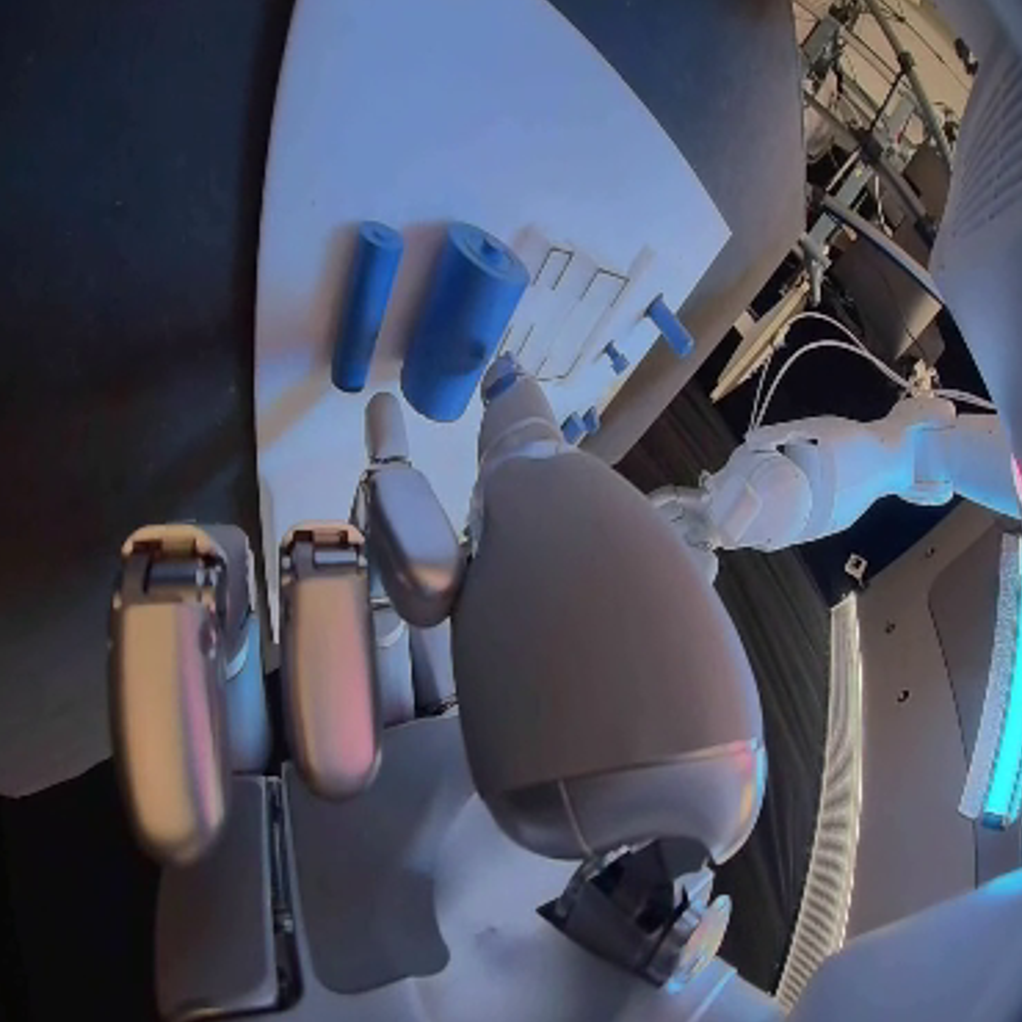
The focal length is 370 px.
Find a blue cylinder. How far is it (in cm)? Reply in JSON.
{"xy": [479, 283], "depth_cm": 11.7}
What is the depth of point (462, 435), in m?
0.250
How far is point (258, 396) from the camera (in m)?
0.125
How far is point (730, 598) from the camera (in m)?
1.338
